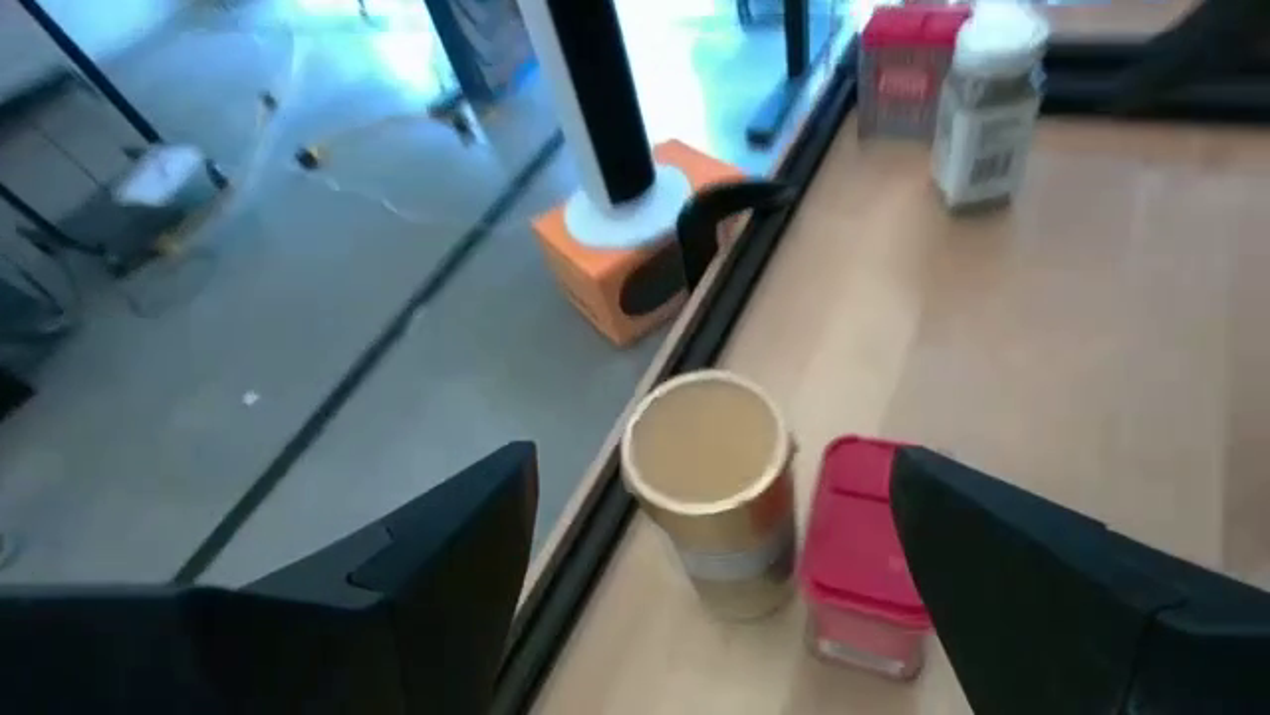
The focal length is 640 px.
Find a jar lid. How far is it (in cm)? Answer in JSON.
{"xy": [1003, 36], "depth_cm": 34.5}
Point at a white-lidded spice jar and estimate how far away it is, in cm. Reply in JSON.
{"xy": [989, 98], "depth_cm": 36.0}
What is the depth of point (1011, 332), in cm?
34.8
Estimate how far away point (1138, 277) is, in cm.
35.1
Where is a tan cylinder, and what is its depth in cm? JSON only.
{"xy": [707, 447], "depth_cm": 22.9}
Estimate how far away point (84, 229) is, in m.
2.422
